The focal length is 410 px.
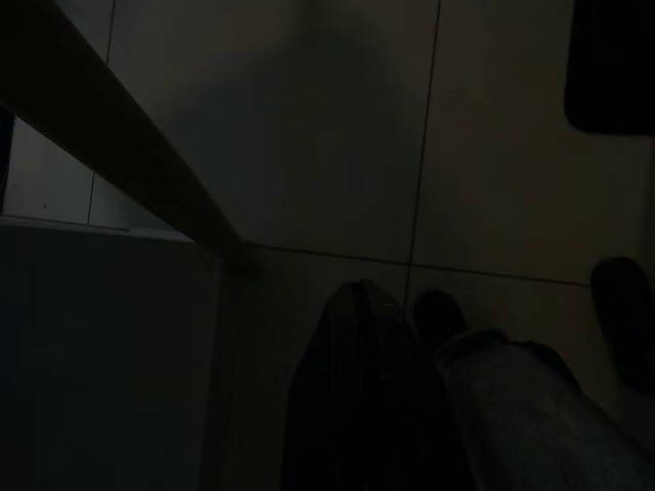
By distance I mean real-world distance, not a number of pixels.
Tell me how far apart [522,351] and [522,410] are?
67 mm

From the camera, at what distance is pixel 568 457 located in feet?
0.440

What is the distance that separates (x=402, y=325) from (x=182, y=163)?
273 mm

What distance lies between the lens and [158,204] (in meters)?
0.308

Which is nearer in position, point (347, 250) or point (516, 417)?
point (516, 417)

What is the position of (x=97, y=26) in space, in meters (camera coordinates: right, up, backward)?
(-0.414, 0.395, -0.733)

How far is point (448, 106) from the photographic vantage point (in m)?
0.654

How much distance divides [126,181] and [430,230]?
0.489 meters

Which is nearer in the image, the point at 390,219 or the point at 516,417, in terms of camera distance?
the point at 516,417

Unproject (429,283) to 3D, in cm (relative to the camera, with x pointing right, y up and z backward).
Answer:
(16.2, -6.1, -65.6)

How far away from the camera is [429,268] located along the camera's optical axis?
2.151 feet

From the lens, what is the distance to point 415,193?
2.157 ft

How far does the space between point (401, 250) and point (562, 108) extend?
1.091 feet

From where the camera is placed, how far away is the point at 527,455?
143 mm

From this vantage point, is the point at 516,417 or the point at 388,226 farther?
the point at 388,226

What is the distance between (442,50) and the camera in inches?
25.80

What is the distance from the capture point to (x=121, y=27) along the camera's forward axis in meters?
0.729

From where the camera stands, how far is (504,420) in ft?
0.533

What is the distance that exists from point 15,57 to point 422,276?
58.1 centimetres

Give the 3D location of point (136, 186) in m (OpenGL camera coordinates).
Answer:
(-0.128, 0.040, -0.275)

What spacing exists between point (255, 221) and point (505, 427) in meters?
0.580
